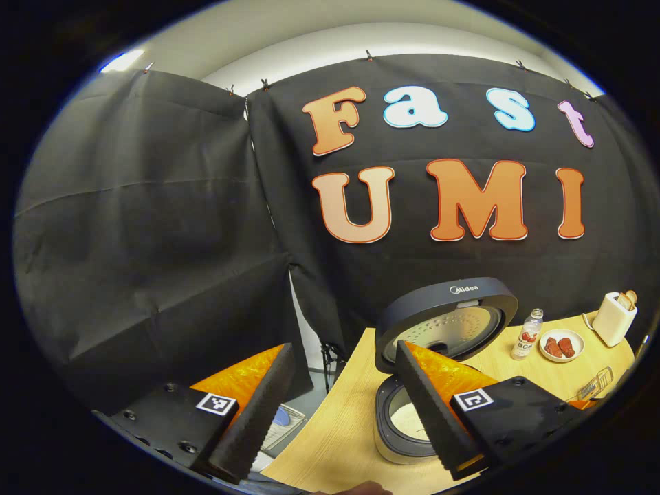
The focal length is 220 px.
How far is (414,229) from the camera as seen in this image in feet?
2.367

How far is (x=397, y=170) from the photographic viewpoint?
0.697 meters

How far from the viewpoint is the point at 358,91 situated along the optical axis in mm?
659

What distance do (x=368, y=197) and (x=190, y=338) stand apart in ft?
2.629

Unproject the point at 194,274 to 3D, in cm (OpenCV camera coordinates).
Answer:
(-41.2, 9.3, 57.4)

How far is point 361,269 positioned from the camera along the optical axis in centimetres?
87.8

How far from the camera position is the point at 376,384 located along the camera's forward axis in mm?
468

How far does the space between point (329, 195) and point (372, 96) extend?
1.647 feet

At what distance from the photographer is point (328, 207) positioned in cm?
86.3

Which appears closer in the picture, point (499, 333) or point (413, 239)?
point (499, 333)

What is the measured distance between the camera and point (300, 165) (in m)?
0.881

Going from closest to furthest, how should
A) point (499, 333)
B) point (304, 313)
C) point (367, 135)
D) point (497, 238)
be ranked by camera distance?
point (499, 333)
point (497, 238)
point (367, 135)
point (304, 313)

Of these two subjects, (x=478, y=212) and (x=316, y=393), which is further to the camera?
(x=316, y=393)

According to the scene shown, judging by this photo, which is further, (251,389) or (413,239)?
(413,239)

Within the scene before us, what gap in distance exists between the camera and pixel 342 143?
0.758 meters

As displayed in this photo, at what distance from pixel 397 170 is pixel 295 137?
468mm

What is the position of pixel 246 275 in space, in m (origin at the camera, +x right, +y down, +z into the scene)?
(-0.316, 0.119, 0.783)

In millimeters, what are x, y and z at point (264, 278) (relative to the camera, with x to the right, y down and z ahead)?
(-273, 144, 874)

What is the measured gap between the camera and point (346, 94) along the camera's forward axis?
68.5 centimetres

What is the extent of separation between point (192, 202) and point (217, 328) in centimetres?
46.9

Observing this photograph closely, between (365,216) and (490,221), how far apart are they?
45.8cm

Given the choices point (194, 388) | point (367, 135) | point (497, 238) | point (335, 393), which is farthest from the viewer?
point (367, 135)

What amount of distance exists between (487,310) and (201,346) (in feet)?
2.376
